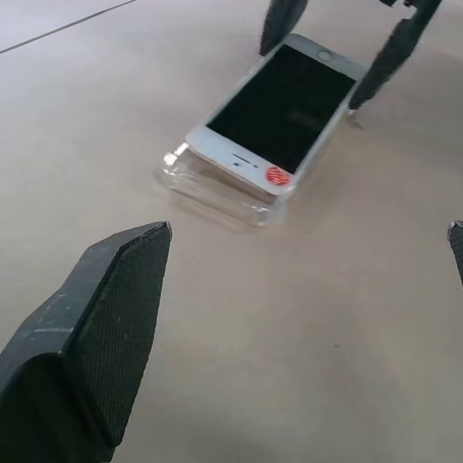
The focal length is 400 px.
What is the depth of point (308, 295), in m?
0.150
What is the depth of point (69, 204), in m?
0.160
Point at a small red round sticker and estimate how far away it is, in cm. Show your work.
Pixel: (278, 177)
Edges: (267, 171), (288, 182)
Span in pixels = sqrt((288 - 267)**2 + (182 - 171)**2) = 24 px
Physical span ~ 1.1 cm
Distance = focal length * physical span / span in pixels = 400 * 1.1 / 24 = 18.3 cm
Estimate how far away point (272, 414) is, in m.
0.118
